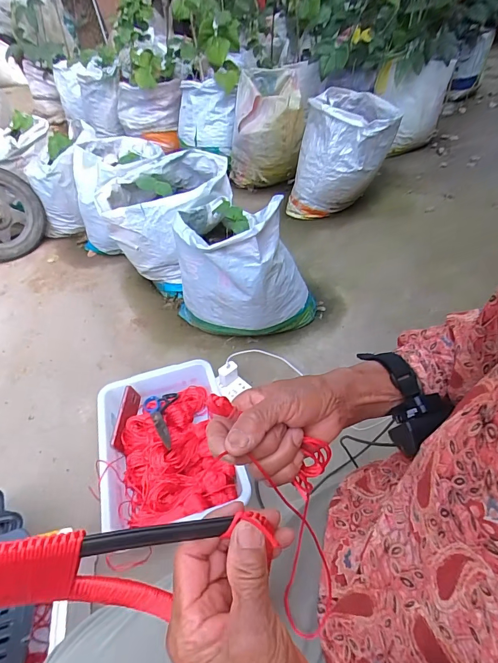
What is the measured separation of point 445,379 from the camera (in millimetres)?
374

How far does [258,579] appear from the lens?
8.38 inches

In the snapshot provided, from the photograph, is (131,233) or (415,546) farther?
(131,233)

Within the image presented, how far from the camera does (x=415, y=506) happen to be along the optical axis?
30.1 centimetres

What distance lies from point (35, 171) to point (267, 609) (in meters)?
1.820

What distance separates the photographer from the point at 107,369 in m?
1.147

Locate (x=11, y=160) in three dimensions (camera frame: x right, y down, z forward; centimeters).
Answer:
(-111.6, -80.7, 172.3)

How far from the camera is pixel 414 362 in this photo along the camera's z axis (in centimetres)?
37.3

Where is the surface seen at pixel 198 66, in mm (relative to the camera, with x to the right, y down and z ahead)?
(-316, -1668, 2305)

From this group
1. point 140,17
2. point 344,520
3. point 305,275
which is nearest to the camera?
point 344,520

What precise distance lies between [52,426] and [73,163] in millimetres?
1096

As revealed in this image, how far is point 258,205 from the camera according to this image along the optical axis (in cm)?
198.0

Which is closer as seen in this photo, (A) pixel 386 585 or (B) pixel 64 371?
(A) pixel 386 585

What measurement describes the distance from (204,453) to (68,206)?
134.1 centimetres

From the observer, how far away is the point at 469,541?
23.6 centimetres

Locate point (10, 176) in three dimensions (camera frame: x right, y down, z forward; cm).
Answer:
(-101.6, -66.1, 155.9)

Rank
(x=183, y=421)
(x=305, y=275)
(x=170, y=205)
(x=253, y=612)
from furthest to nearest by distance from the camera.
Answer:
1. (x=305, y=275)
2. (x=170, y=205)
3. (x=183, y=421)
4. (x=253, y=612)

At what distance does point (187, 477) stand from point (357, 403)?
554 millimetres

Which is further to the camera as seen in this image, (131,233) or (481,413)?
(131,233)

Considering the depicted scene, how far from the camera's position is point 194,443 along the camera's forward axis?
82.9cm

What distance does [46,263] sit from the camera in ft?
5.300

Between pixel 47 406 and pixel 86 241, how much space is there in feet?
2.974

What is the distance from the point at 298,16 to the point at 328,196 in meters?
1.379
